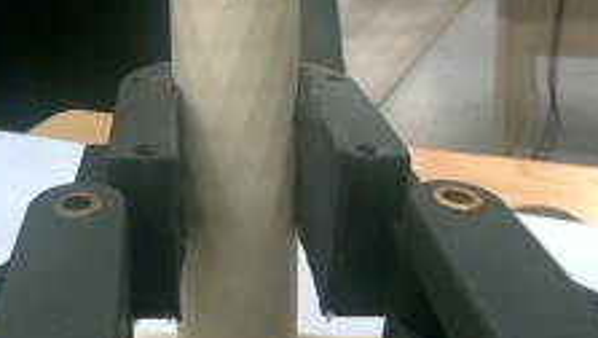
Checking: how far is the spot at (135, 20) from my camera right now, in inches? Estimated at 55.7 in.
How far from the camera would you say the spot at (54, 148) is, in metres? Its depth is about 0.567 m.
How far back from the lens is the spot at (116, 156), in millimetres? Estimated at 73 mm.
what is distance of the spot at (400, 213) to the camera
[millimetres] I'd say 81 mm.
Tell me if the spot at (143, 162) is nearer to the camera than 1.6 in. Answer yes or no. no
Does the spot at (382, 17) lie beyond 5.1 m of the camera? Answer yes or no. no
